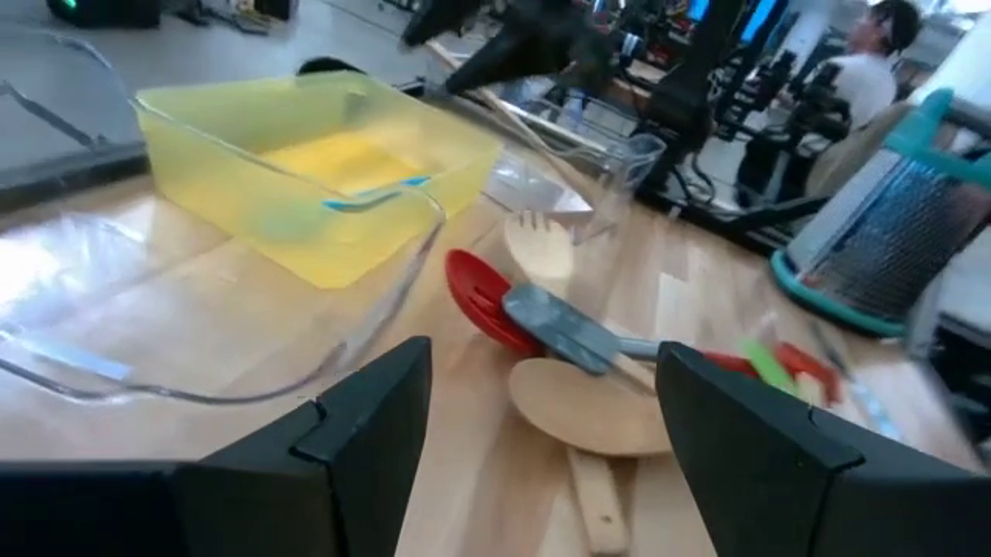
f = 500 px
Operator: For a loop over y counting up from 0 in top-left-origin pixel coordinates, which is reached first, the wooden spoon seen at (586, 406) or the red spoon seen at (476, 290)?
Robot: The red spoon
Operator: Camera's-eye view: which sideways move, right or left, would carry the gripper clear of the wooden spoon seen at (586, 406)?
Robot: Left
